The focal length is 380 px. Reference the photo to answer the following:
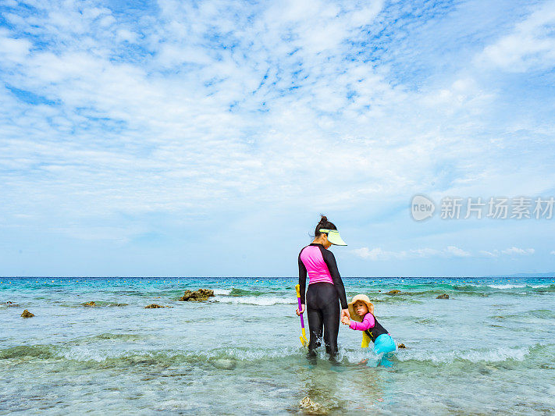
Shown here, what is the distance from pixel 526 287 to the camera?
45.3 metres

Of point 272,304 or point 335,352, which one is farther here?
point 272,304

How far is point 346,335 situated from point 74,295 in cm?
2628

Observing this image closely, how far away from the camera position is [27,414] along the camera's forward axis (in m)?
4.25

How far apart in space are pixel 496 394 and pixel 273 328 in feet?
22.5

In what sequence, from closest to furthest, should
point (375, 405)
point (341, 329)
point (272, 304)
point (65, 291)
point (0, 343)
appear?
point (375, 405) → point (0, 343) → point (341, 329) → point (272, 304) → point (65, 291)

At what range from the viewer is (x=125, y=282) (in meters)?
70.2

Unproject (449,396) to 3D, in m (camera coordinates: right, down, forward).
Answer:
(2.19, 2.42, 4.94)

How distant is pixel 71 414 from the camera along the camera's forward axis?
4.30m

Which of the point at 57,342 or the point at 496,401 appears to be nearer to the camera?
the point at 496,401

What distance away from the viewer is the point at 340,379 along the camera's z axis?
559cm

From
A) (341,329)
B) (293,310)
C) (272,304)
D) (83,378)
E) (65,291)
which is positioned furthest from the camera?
(65,291)

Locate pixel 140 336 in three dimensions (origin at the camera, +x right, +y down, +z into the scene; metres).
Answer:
(-3.38, 3.18, 9.42)

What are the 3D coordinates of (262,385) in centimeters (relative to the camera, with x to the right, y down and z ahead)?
(-21, 250, 538)

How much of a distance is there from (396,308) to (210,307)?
8827 millimetres

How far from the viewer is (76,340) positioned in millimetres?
8818

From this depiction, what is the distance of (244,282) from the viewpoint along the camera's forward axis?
2998 inches

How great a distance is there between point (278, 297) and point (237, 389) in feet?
72.1

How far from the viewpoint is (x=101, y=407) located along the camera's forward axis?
451 centimetres

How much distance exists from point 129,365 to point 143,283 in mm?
62884

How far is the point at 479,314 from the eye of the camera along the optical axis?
14882 millimetres

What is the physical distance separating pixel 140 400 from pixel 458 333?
27.8 feet

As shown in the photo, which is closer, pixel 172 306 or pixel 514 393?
pixel 514 393
